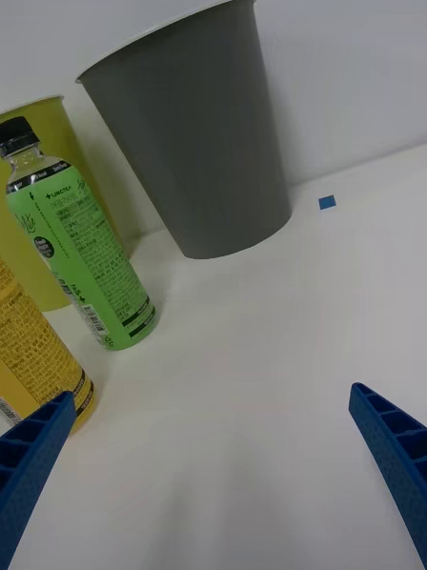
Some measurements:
Question: distance from camera to the spot at [326, 225], in cm?
Answer: The depth is 41.1 cm.

Question: distance from camera to the spot at [417, 363], in cm?
Answer: The depth is 21.5 cm.

Question: distance from camera to the spot at [77, 142], in cm?
Answer: The depth is 48.9 cm.

Question: distance from camera to the spot at [105, 463], in cm?
Answer: The depth is 24.0 cm.

Question: distance from camera to the spot at [385, 262], in cm?
Answer: The depth is 31.1 cm.

